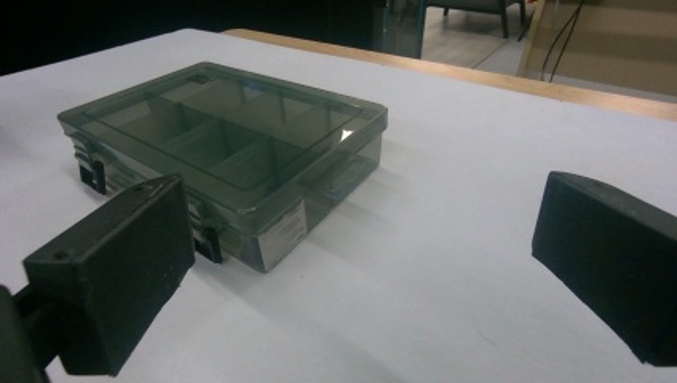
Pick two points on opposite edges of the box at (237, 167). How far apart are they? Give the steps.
Actual size ≈ 20.6 cm
Endpoints: (60, 125), (347, 194)
Size in the image = √((347 − 60)² + (194 − 125)²) = 295 px
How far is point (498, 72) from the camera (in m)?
2.26
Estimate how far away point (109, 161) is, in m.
0.22
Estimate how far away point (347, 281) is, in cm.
18.1
